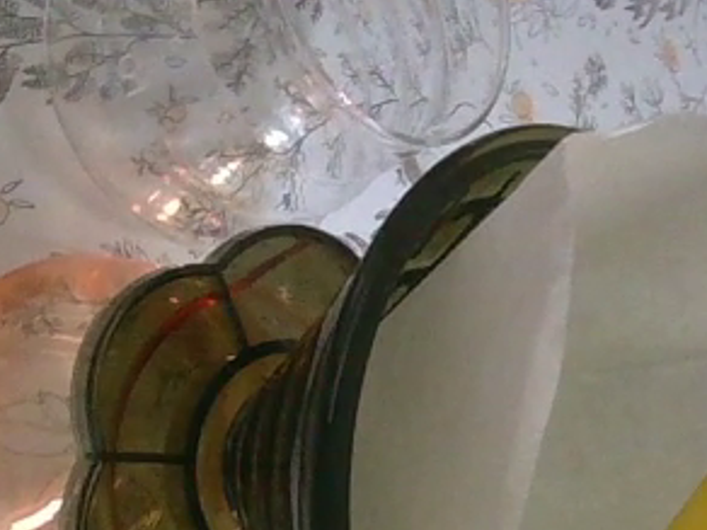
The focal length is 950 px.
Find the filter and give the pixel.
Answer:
(621, 390)

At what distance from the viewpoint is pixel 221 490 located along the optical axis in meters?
0.178

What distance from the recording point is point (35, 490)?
0.813ft

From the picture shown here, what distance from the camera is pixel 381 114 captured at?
35.3 cm

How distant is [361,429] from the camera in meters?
0.110

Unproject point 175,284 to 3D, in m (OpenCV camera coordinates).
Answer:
(-0.034, 0.004, 0.178)

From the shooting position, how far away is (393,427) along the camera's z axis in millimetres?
106

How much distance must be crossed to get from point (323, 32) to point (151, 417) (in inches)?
7.97

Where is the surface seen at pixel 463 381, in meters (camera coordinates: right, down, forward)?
(0.012, 0.013, 0.101)

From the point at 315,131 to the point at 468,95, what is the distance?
8.6 cm

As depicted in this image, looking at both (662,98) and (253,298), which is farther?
(662,98)

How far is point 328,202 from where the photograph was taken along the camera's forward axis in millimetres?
330

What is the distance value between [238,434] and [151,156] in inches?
5.28

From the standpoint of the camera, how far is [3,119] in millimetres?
256

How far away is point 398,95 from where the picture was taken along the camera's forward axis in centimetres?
36.0

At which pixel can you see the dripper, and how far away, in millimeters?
(207, 485), 176 millimeters

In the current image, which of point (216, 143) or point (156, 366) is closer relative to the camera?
point (156, 366)

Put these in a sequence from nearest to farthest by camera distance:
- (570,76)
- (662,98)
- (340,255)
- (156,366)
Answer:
1. (156,366)
2. (340,255)
3. (570,76)
4. (662,98)
